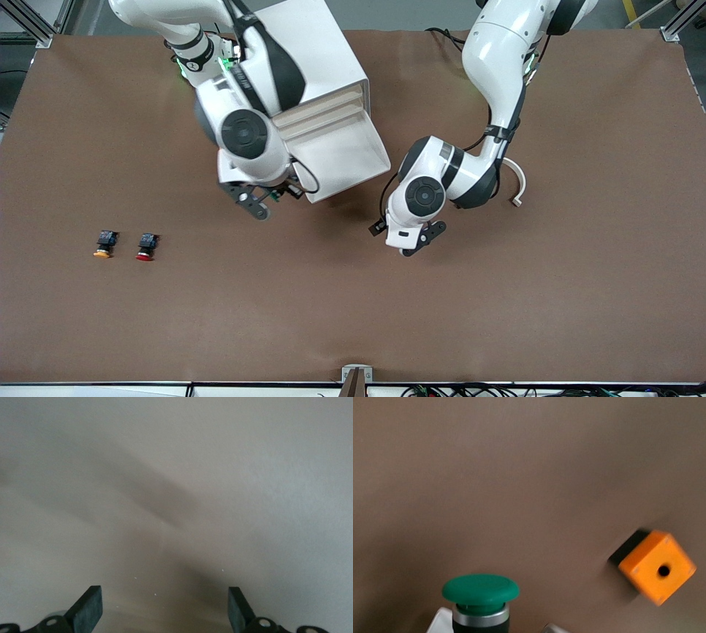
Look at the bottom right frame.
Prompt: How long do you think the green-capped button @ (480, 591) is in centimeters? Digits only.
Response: 3.6

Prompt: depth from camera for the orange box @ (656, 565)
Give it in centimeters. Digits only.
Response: 39.1

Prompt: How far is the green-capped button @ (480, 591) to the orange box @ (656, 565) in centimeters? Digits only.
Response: 34.2

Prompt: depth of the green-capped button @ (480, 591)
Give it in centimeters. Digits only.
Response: 13.3

